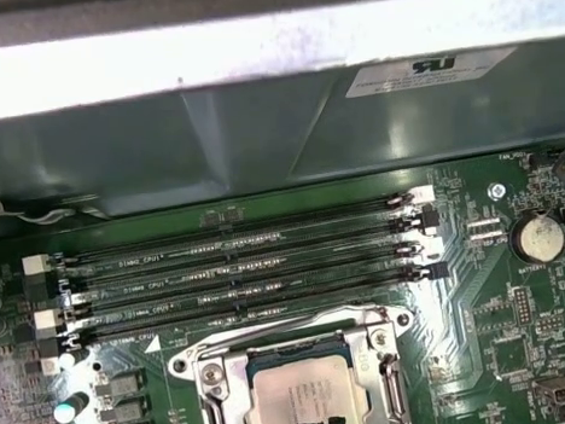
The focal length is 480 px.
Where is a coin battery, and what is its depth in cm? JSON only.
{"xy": [539, 237], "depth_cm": 20.5}
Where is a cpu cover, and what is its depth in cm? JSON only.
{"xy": [389, 378], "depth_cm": 19.7}
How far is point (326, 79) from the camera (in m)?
0.087
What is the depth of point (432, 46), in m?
0.082
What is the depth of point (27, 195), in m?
0.144
